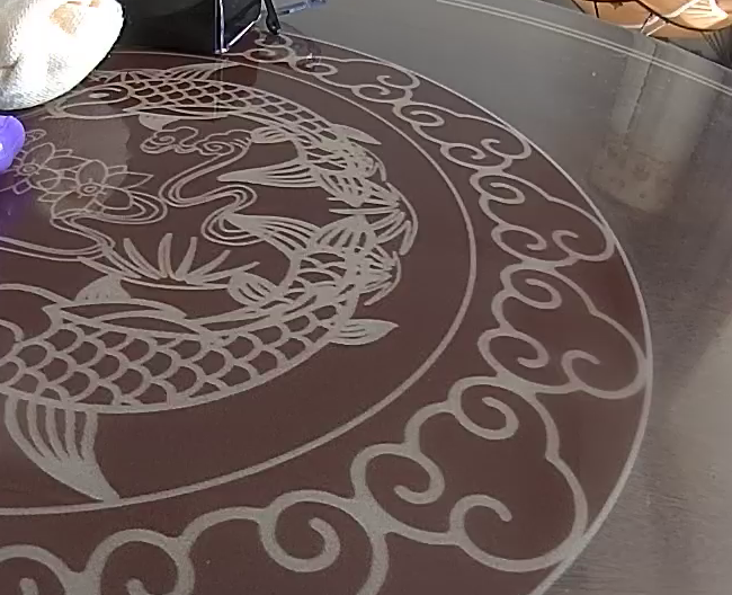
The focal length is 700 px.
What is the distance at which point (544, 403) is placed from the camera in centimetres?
16.3

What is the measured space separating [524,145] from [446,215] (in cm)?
7.4

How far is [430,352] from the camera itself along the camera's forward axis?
0.17 meters

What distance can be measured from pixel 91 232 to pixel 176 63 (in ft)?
0.42

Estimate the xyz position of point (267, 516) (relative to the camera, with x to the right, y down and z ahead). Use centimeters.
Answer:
(-1.8, 4.1, 12.6)

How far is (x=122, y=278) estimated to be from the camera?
0.559ft

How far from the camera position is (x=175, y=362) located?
151mm

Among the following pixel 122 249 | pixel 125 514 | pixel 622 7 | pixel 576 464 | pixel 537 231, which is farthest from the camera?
pixel 622 7

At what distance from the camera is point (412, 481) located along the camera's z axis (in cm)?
13.9

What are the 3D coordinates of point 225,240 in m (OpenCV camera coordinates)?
(-0.038, -0.016, 0.188)

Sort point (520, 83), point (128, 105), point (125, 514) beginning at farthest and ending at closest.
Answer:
point (520, 83), point (128, 105), point (125, 514)

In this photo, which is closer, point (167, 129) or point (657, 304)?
point (657, 304)

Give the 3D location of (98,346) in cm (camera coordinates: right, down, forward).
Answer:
(-6.1, 1.0, 15.1)

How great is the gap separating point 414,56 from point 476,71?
3.0 centimetres

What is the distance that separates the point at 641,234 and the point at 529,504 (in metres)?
0.13

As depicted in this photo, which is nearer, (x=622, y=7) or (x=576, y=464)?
(x=576, y=464)

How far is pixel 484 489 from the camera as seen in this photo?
0.14 metres

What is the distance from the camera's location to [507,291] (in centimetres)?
19.4

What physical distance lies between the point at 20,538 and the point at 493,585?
0.09 metres

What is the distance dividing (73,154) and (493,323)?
14.4 cm

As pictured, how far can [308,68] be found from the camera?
0.29 m

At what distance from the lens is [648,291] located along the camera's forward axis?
211 mm
